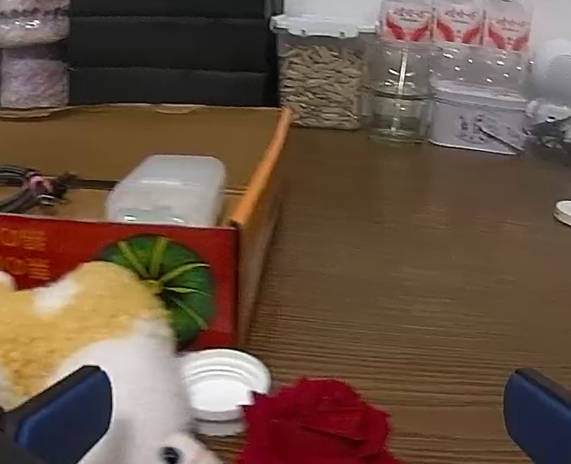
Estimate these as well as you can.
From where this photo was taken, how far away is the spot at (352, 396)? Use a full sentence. Along the camera's viewing axis, the spot at (352, 396) is 21.0 cm out.
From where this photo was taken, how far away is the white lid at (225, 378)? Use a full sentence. Along the camera's viewing axis, the white lid at (225, 378) is 24.9 cm out.
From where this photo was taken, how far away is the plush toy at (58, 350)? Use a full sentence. Along the camera's viewing axis, the plush toy at (58, 350) is 20.5 cm out.
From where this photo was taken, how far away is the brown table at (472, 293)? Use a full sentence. Along the camera's viewing axis, the brown table at (472, 293) is 34.9 cm out.
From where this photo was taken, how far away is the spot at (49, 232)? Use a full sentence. Along the camera's viewing axis, the spot at (49, 232) is 25.3 cm out.
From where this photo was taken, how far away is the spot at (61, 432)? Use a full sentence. Along the camera's viewing axis, the spot at (61, 432) is 10.5 cm out.
